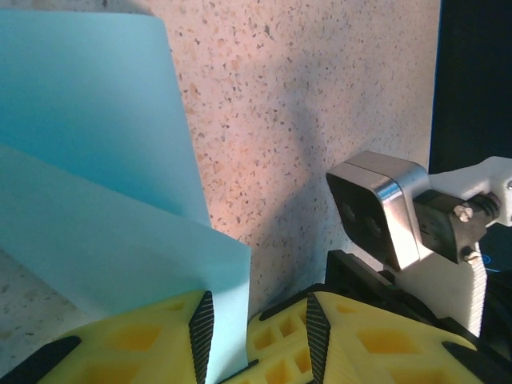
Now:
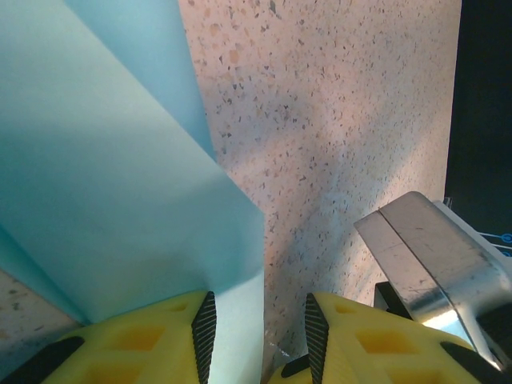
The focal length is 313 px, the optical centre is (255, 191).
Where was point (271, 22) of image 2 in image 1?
[265, 42]
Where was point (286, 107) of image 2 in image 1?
[275, 111]
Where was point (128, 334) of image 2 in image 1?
on the gripper
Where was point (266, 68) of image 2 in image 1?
[260, 77]
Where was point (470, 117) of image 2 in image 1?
[448, 143]
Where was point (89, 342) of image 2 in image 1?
on the gripper
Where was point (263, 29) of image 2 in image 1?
[259, 46]
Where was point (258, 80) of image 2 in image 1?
[253, 86]
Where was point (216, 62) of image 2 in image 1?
[221, 67]
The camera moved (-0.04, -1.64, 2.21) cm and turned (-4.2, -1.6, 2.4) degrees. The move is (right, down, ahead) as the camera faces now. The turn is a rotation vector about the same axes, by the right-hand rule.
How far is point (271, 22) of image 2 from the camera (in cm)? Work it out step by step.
In image 1: (265, 42)
Lens distortion: small
Without the rotation = (265, 42) rotated by (4.2, 1.6, -2.4) degrees = (267, 12)
Parallax in y = 12 − 22 = -10 px
Pixels from centre = 12 − 191 = -179 px
Depth = (focal length × move down − pixels from centre × move ahead) / parallax = (313 × (-1.64) − (-179) × 2.21) / (-10) = (-513.32 − (-395.59)) / (-10) = -117.73 / (-10) = 11.8 cm
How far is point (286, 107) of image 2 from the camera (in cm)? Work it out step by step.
In image 1: (275, 111)
Lens distortion: small
Without the rotation = (275, 111) rotated by (4.2, 1.6, -2.4) degrees = (280, 85)
Parallax in y = 85 − 107 = -22 px
Pixels from centre = 85 − 191 = -106 px
Depth = (focal length × move down − pixels from centre × move ahead) / parallax = (313 × (-1.64) − (-106) × 2.21) / (-22) = (-513.32 − (-234.26)) / (-22) = -279.06 / (-22) = 12.7 cm
